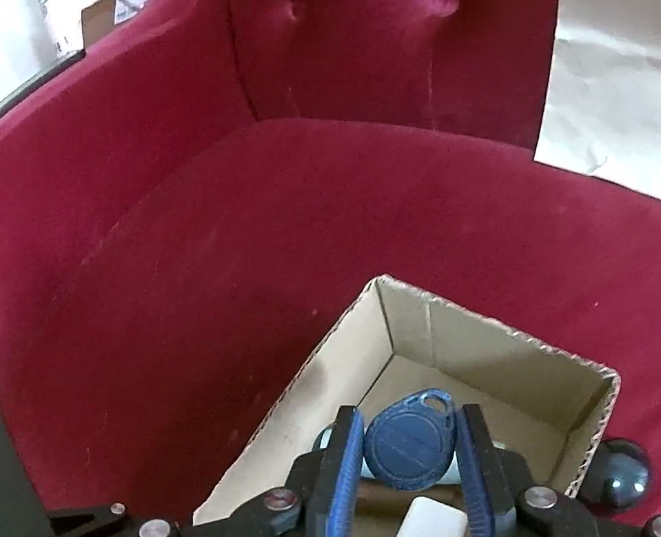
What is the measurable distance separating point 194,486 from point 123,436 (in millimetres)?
73

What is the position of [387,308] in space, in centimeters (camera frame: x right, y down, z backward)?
(2.8, 2.0, -20.8)

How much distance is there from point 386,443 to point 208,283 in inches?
9.72

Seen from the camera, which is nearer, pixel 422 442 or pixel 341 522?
pixel 341 522

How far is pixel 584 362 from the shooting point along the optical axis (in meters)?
0.14

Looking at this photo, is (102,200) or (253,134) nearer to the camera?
(102,200)

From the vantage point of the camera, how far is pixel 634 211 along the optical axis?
26.8cm

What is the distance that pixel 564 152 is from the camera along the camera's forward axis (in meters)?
0.32

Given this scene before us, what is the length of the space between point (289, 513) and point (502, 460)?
4.9cm

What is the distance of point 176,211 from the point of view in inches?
16.51

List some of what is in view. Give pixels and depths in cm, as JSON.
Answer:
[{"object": "round blue plastic key fob", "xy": [411, 443], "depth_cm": 11.3}, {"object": "tufted crimson velvet sofa", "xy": [210, 257], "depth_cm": 35.3}]

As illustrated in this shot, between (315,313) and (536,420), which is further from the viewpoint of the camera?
(315,313)

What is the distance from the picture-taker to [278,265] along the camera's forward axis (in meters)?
0.32

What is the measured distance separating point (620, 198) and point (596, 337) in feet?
0.46

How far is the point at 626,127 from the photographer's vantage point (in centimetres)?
27.9

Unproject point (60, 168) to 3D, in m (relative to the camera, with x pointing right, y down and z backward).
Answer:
(-0.294, -0.111, -0.380)

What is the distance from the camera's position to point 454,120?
39.7cm

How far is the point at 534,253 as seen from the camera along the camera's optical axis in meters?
0.27
